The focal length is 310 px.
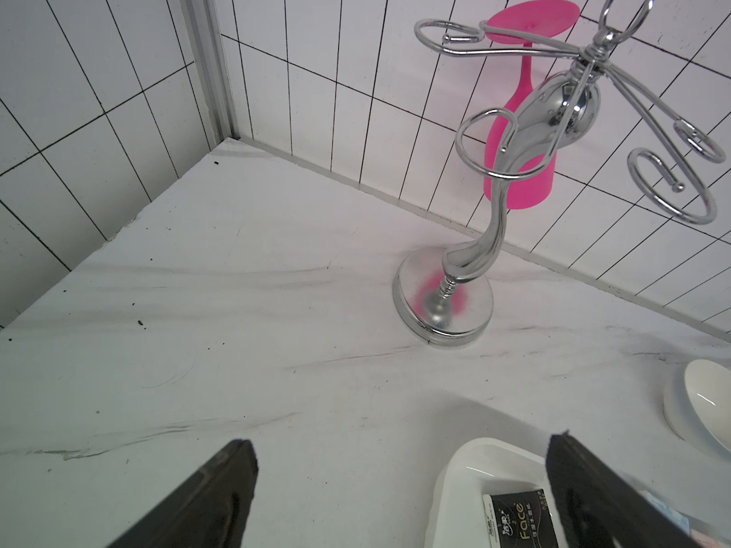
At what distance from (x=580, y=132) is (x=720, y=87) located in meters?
0.265

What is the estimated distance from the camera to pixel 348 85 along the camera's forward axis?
1.486 ft

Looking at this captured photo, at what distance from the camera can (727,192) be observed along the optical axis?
0.370m

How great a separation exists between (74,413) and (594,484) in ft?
1.338

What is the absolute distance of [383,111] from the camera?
0.461 m

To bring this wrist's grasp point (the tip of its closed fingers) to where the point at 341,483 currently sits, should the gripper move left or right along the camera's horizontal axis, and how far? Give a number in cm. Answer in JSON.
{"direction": "left", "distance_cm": 3.1}

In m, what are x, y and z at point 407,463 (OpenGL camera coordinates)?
(0.045, -0.187, -0.321)

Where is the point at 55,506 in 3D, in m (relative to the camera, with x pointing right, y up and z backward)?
(-0.251, -0.177, -0.272)

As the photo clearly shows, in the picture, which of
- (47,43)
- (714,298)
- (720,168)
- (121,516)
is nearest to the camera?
(121,516)

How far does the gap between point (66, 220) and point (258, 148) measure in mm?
287

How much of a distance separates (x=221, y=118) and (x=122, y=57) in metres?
0.167

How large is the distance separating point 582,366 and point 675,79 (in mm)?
345

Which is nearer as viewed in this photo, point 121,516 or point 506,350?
point 121,516

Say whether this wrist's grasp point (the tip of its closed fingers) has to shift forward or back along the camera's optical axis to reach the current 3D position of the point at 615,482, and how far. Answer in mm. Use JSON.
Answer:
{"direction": "back", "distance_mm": 28}

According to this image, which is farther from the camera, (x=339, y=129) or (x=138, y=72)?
(x=339, y=129)

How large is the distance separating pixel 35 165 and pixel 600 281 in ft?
2.623

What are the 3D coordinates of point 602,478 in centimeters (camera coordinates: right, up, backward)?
(5.5, -4.5, -6.7)

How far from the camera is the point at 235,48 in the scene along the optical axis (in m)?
0.477

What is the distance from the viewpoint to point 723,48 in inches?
11.35

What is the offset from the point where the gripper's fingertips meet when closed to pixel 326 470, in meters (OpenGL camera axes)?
(-0.046, -0.132, -0.214)

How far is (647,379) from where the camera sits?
0.417 meters

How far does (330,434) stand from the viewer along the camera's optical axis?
326 millimetres

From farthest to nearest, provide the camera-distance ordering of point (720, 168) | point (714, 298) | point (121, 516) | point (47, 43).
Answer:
point (714, 298), point (720, 168), point (47, 43), point (121, 516)

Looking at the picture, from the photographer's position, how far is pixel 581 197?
1.455 ft

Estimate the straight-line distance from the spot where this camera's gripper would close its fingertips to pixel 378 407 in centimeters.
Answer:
26.9

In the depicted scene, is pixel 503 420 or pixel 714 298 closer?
pixel 503 420

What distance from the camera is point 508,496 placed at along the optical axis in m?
0.301
